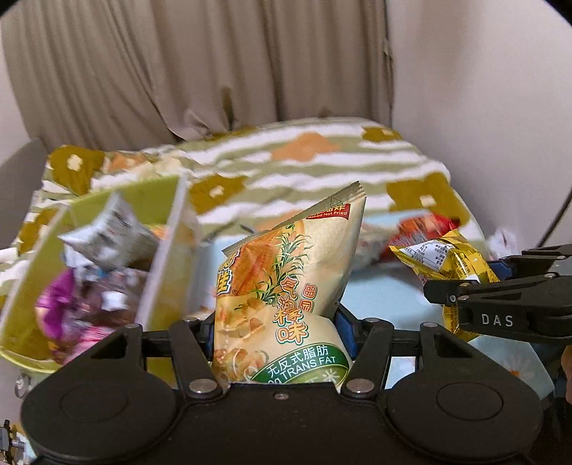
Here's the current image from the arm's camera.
How long would a straight line from the spot at pixel [348, 246] to the spot at pixel [432, 216] be, in millimetres? No need to be exact. Answer in a sentence.
Answer:
I'd say 272 mm.
How far is the spot at pixel [302, 186] away from the spot at pixel [446, 368], in millimetres? No need to be exact. Answer in a sentence.
Answer:
It comes to 824 mm.
How far is the spot at pixel [444, 83] from the spot at pixel [158, 93], in millimetres? No need to be exact. Tell me briefly.
Answer:
Around 1285 mm.
Could you check if the spot at pixel [302, 186] is closer to the camera than 600 mm? True or false?
Answer:
false
